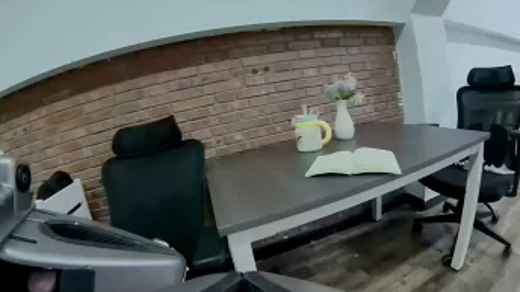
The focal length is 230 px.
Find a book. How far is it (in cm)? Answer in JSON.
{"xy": [362, 161], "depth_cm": 70.5}
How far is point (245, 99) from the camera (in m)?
1.30
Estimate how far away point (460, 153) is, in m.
0.69
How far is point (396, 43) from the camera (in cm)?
145.8
